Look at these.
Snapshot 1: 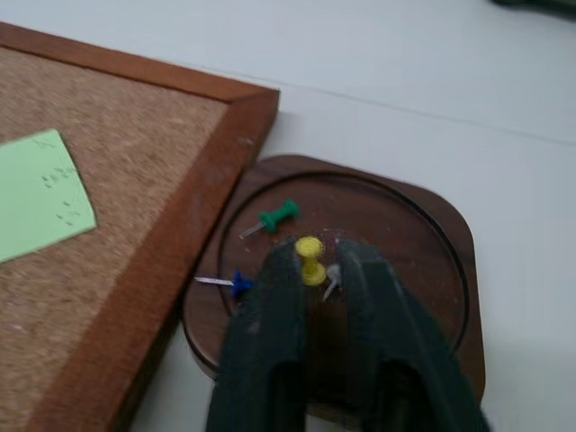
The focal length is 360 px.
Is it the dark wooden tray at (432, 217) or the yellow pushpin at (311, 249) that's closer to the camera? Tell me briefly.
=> The yellow pushpin.
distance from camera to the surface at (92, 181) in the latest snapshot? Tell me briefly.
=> Roughly 126 mm from the viewpoint.
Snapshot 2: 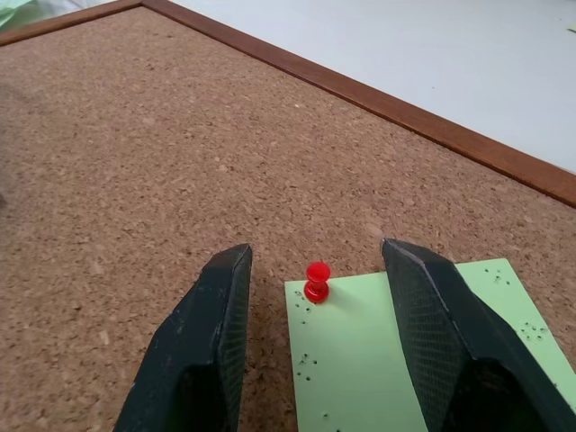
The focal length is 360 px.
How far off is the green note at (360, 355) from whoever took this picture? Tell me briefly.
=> Maybe 97 mm.
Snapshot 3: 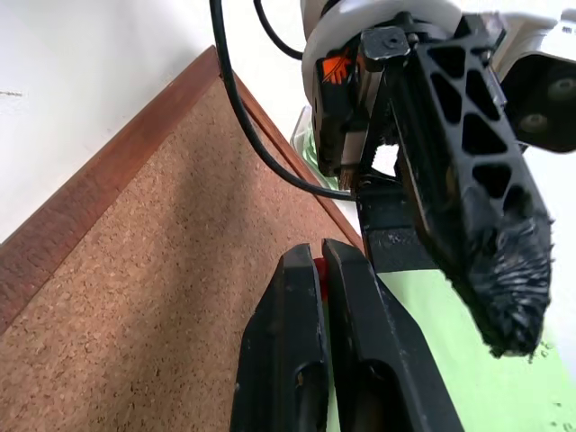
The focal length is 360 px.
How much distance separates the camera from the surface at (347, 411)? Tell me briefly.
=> Somewhere near 63 mm.
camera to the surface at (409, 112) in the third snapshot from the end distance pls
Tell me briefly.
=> 197 mm or so.
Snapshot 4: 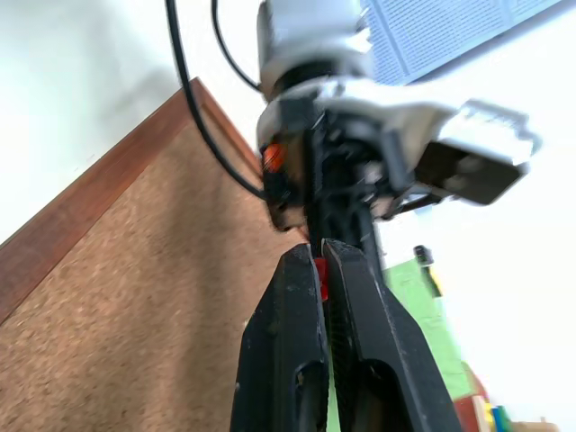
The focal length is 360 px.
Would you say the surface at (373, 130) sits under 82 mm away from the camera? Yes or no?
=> No.
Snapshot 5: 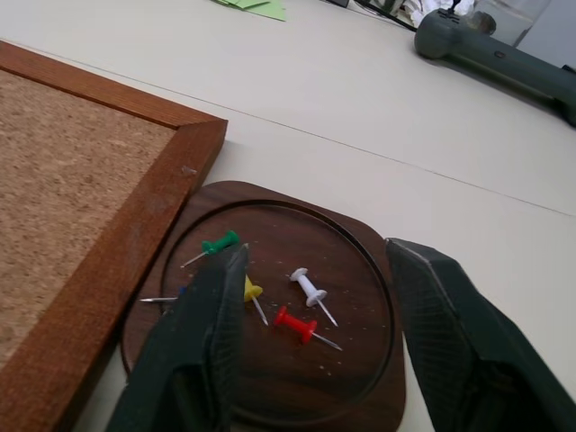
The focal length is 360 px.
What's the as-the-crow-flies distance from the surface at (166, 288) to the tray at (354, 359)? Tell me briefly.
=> I'd say 67 mm.
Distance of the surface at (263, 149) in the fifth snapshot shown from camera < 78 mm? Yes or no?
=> No.
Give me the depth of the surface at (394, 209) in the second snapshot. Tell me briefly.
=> That's 134 mm.
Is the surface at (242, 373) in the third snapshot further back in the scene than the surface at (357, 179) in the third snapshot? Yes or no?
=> No.
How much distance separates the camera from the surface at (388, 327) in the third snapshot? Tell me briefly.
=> Maybe 63 mm.
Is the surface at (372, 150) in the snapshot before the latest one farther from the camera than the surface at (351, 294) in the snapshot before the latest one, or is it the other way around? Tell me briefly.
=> The surface at (372, 150) in the snapshot before the latest one, I'd say.
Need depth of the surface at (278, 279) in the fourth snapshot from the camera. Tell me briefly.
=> It's roughly 76 mm from the lens.
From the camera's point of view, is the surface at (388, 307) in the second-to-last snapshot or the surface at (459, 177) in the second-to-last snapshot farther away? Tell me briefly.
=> The surface at (459, 177) in the second-to-last snapshot is the farther one.
